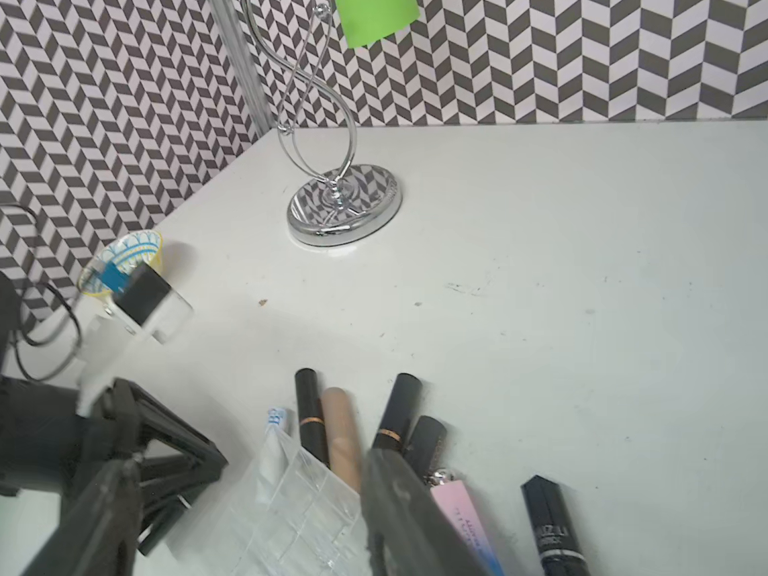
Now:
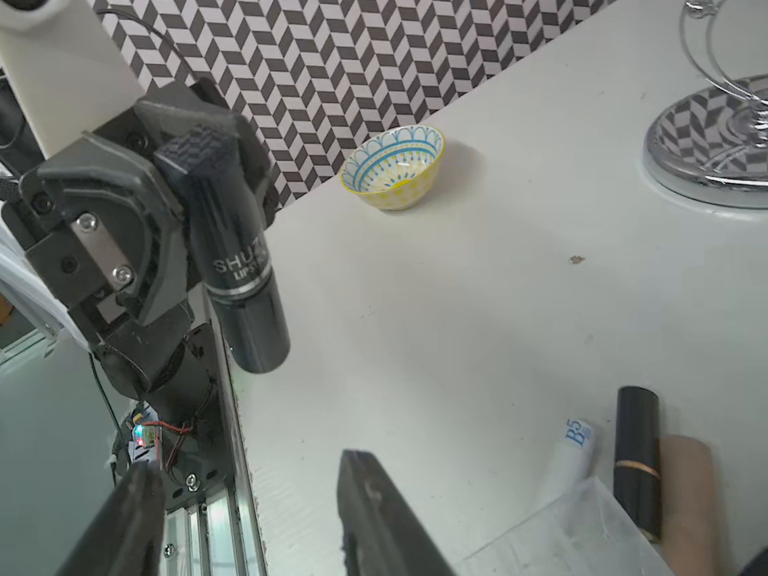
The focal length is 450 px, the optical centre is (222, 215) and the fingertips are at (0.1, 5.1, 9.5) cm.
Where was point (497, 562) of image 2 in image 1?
[239, 545]
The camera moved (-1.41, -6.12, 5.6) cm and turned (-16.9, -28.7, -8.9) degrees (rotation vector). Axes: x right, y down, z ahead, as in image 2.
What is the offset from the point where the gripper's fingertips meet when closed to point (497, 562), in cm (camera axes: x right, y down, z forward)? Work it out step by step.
Same point in image 1: (239, 545)
Lens distortion: small
With the camera's turn undone = (239, 545) rotated by (16.9, 28.7, 8.9) degrees = (424, 413)
Parallax in y = 413 - 562 = -149 px
Pixels from centre = 413 - 215 = 198 px
Depth = (focal length × move down - pixels from centre × move ahead) / parallax = (450 × (-6.12) - 198 × 5.6) / (-149) = (-2754 - 1108.8) / (-149) = -3862.8 / (-149) = 25.9 cm
Right of the camera ≈ 15.7 cm
Down from the camera ≈ 18.7 cm
Offset = (right, down, depth) - fingertips = (15.7, 18.7, 25.9) - (0.1, 5.1, 9.5) = (15.6, 13.6, 16.4) cm
Would the fingertips close on that exact spot? no
